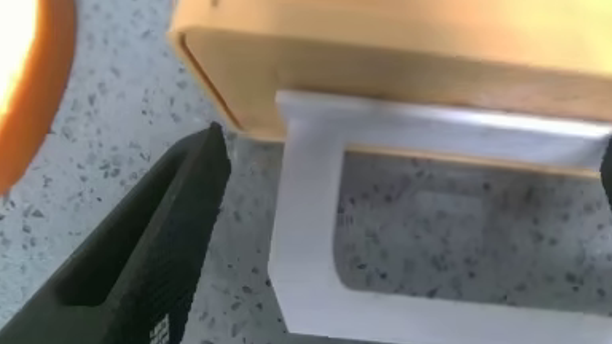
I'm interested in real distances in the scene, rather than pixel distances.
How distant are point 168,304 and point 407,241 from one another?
9.1 centimetres

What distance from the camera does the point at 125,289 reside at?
3.31 inches

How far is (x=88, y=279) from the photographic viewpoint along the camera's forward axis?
8.8 centimetres

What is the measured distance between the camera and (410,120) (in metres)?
0.122

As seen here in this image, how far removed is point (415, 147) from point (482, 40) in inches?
1.90

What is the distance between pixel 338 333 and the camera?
0.122 meters

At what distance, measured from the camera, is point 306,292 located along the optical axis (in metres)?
0.125

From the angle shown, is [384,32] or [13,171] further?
[13,171]

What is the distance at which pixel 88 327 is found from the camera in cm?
7.8

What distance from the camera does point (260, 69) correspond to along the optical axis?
0.384 feet

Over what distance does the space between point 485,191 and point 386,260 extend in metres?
0.041

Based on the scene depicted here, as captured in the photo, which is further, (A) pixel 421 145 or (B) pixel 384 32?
(A) pixel 421 145

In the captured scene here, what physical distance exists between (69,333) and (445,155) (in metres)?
0.112

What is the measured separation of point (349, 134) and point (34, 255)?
0.364 ft

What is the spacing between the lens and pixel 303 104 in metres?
0.124

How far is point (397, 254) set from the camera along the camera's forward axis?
166 mm

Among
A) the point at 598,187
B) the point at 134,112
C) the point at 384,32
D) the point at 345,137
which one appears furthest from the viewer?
the point at 134,112

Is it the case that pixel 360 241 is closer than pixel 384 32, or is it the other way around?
pixel 384 32

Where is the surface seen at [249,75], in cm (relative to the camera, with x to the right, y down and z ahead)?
(-1.3, -2.2, 12.2)

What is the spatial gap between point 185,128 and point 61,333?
0.368 ft

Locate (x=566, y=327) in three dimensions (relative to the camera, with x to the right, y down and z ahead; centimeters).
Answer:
(6.3, 3.7, 11.7)

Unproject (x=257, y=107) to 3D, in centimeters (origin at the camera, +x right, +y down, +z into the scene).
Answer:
(-1.2, -1.7, 14.1)

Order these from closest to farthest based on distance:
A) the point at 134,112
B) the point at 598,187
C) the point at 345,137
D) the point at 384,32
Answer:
the point at 384,32 → the point at 345,137 → the point at 598,187 → the point at 134,112
